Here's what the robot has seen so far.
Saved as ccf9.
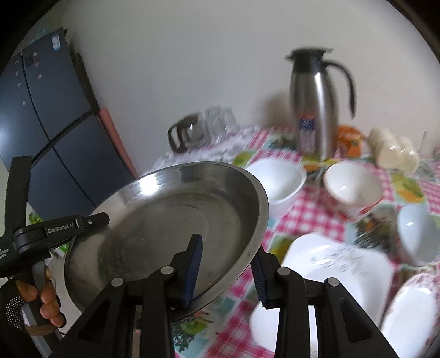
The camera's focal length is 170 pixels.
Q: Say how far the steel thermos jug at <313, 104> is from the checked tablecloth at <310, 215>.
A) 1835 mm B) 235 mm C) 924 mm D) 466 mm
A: B
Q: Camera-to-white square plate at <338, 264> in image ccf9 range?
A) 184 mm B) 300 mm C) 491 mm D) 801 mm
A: A
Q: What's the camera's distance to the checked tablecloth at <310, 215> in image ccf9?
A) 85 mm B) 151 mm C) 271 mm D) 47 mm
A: C
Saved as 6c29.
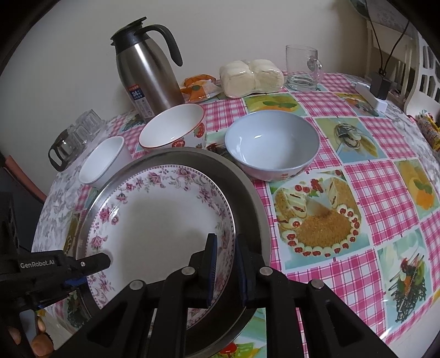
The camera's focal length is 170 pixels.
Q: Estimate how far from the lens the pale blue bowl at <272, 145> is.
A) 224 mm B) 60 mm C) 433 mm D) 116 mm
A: A
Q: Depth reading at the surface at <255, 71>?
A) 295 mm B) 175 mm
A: A
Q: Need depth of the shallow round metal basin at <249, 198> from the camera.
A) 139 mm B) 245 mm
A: A
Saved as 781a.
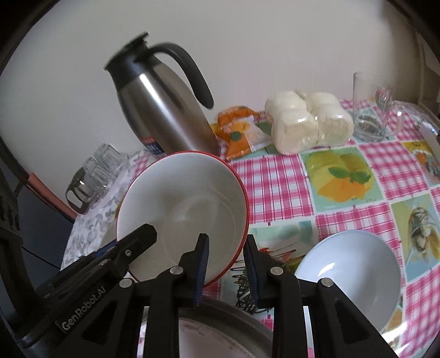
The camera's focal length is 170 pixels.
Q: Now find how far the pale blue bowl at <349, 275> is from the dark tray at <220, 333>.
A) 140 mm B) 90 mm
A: A
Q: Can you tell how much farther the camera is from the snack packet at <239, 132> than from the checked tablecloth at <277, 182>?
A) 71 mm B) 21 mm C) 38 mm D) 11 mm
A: C
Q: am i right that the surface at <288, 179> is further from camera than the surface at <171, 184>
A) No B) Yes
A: B
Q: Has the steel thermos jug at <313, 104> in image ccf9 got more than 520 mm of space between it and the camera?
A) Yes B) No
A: B
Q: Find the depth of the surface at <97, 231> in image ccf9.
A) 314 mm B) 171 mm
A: B
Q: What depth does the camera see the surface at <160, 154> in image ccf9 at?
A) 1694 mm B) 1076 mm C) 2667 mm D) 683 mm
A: B
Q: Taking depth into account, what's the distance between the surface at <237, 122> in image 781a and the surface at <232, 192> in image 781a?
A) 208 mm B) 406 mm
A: A
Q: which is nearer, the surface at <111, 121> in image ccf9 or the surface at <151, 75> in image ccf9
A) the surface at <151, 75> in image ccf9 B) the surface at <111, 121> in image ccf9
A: A
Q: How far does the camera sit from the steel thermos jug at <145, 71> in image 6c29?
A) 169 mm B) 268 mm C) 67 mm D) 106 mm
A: B
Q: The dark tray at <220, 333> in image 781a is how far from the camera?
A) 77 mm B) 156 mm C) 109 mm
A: C
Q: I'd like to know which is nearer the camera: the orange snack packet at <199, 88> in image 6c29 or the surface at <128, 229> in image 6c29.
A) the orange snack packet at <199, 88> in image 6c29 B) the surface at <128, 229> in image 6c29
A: B
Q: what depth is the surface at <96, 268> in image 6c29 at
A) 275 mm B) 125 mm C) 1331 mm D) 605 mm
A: B
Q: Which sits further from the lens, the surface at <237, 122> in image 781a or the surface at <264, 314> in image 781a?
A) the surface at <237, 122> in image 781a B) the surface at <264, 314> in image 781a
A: A
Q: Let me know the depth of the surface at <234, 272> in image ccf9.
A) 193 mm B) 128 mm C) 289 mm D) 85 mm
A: D
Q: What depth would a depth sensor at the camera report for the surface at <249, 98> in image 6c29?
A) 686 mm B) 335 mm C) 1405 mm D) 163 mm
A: B
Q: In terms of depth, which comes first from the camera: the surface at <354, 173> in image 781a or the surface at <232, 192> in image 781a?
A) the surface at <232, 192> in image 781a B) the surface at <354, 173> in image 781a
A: A
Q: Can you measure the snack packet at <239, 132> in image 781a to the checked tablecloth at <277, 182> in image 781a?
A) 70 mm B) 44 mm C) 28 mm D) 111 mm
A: D
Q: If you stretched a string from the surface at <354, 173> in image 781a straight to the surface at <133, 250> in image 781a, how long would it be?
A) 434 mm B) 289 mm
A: B
